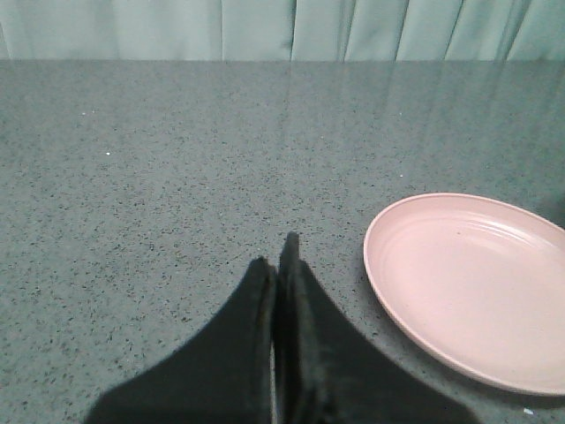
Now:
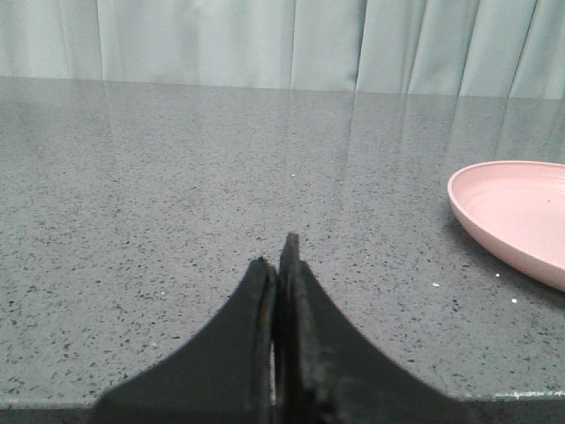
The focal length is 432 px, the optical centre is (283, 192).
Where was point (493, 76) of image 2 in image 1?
[430, 39]
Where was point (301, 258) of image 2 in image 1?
hidden
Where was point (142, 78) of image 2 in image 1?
[54, 53]
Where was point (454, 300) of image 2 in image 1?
hidden
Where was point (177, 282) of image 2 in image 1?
hidden
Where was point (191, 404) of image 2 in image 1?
on the gripper
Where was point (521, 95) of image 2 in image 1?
[456, 57]
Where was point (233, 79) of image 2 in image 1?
[159, 51]
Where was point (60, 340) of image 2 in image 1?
out of view
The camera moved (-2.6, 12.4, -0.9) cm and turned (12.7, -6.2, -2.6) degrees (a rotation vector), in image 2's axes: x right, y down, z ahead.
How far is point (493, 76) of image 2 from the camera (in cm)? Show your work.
Match in image 1: (430, 39)
Lens distortion: small
Without the rotation = (430, 39) rotated by (-12.7, 6.2, 2.6) degrees = (480, 144)
Disparity in y = 144 − 76 = 68 px
Pixels from centre = 144 − 192 = -48 px
Depth = (focal length × move down − pixels from centre × move ahead) / disparity = (432 × 12.4 − (-48) × (-0.9)) / 68 = (5356.8 − 43.2) / 68 = 5313.6 / 68 = 78.1 cm
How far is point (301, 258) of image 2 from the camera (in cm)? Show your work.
Match in image 1: hidden, so can't triangulate
Estimated depth ≈ 27.8 cm
